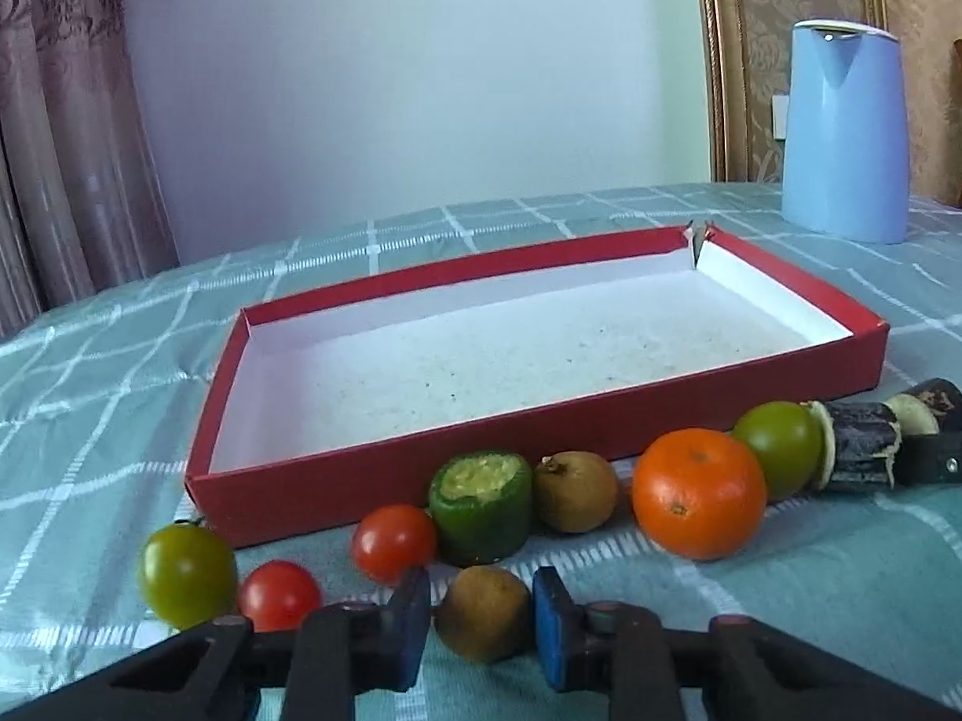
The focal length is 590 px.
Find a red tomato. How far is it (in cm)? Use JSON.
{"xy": [393, 538], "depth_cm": 17.7}
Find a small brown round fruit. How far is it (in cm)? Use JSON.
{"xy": [576, 485], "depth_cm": 18.6}
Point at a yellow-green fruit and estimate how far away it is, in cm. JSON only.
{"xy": [781, 432], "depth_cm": 18.4}
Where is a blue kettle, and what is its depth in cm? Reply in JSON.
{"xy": [846, 149], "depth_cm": 44.6}
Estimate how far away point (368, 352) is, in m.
0.331
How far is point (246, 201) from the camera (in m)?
1.171
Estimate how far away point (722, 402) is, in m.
0.219
